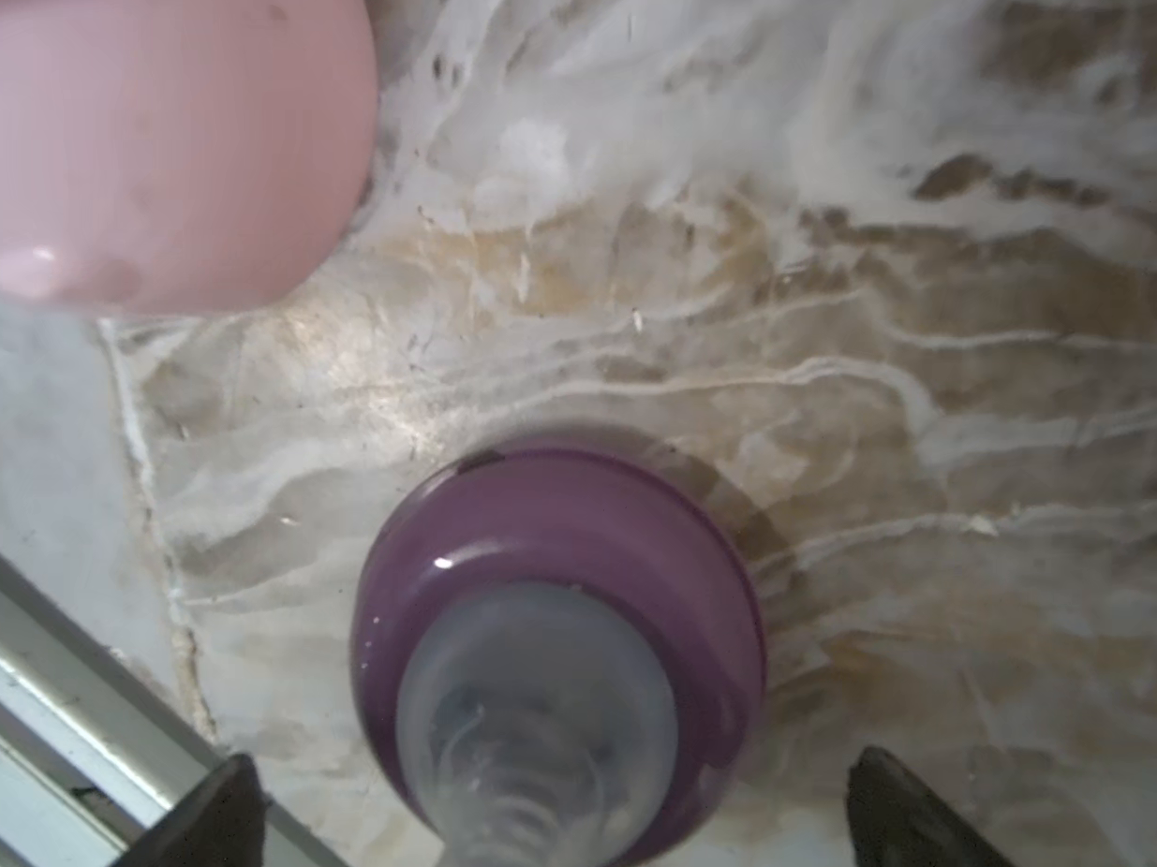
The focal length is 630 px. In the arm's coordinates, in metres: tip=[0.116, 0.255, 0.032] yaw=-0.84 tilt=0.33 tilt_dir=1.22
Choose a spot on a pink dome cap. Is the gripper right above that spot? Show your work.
Pink dome cap: pixel (61, 93)
Spot straight below the gripper: (581, 707)
Gap right in the image: about -0.046 m
Gap up in the image: about 0.085 m
Image right, in the arm's axes = (cos(yaw), sin(yaw)) = (cos(-0.84), sin(-0.84)) = (0.667, -0.745)
Image up, in the arm's axes = (-sin(yaw), cos(yaw)) = (0.745, 0.667)
Move = gap right * image right + gap up * image up = -0.046 * (0.667, -0.745) + 0.085 * (0.745, 0.667) = (0.033, 0.091) m
New position = tip + move = (0.116, 0.255) + (0.033, 0.091) = (0.149, 0.346) m
Length of the move = sqrt(0.033^2 + 0.091^2) = 0.097 m
Lined up (within 0.02 m)? 0.097 >= 0.02, so no
